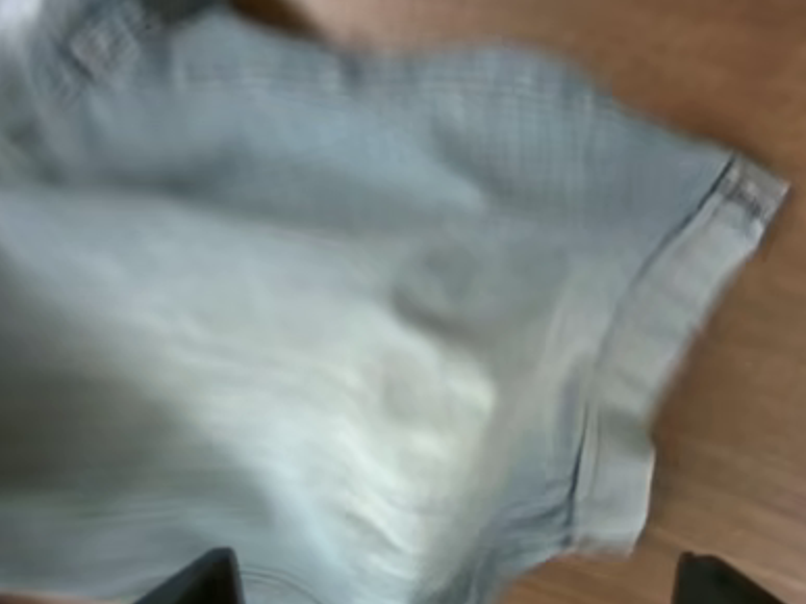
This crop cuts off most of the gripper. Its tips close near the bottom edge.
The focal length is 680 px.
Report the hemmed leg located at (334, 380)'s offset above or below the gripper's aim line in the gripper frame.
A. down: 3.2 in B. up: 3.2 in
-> A. down: 3.2 in
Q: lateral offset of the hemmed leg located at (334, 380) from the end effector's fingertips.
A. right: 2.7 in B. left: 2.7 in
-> B. left: 2.7 in
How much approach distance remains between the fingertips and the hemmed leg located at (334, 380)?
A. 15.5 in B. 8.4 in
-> B. 8.4 in
